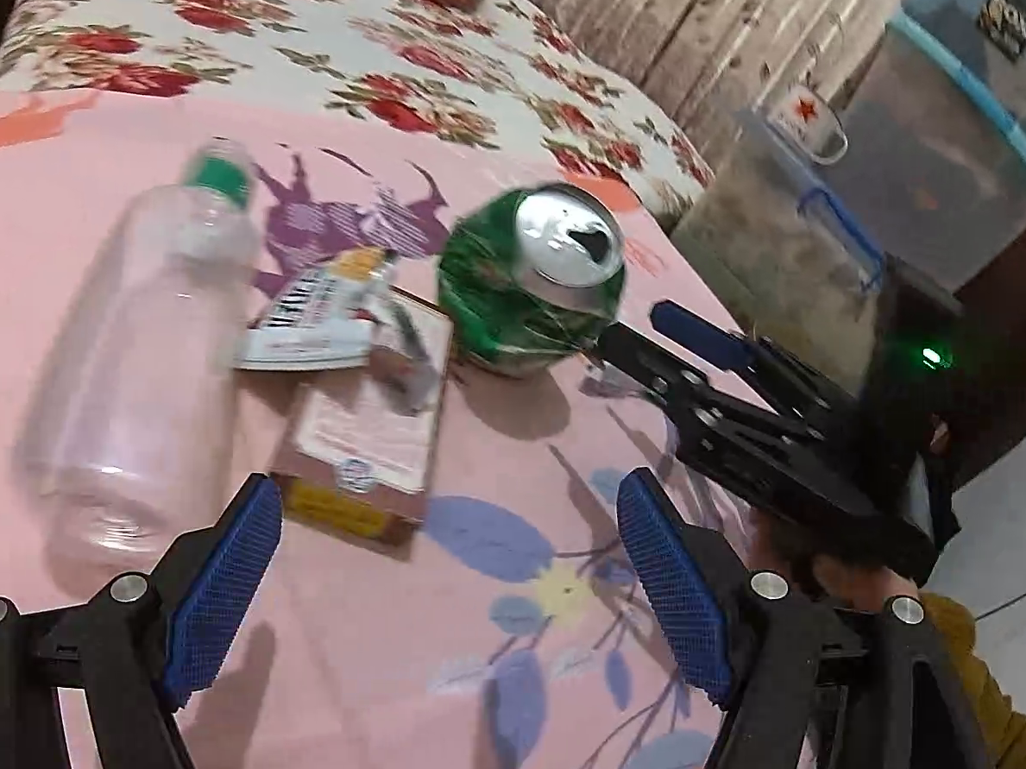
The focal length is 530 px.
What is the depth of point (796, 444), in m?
0.162
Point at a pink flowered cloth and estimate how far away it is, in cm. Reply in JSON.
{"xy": [475, 709], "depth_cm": 16.7}
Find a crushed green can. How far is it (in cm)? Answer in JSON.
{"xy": [532, 272], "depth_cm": 22.3}
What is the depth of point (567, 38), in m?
1.408
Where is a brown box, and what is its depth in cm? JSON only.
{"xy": [355, 463], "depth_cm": 18.7}
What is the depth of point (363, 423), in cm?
20.0
